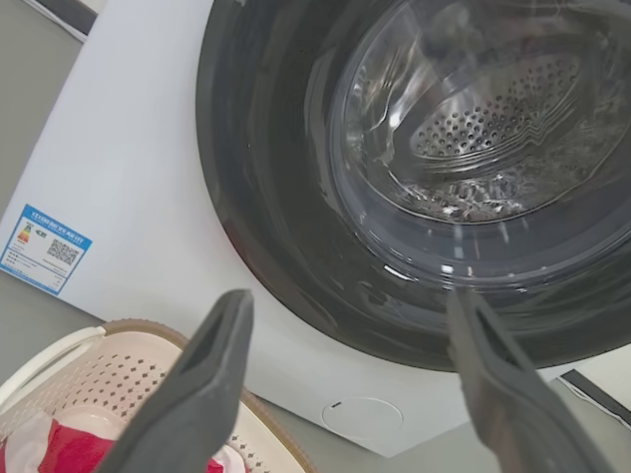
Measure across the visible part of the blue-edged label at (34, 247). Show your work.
Actual size ≈ 7.1 cm
Opposite edges: (11, 234), (73, 269)
Size in pixels = √((73 - 11)² + (269 - 234)²) = 71 px
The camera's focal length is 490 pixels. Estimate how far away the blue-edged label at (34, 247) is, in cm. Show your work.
Depth = focal length · actual size / size in pixels = 490 · 7.1 / 71 = 49.0 cm
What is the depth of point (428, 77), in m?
0.405
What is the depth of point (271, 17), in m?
0.332
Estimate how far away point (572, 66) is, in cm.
39.5
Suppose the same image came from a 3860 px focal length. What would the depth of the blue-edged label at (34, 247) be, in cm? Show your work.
Depth = focal length · actual size / size in pixels = 3860 · 7.1 / 71 = 386.0 cm
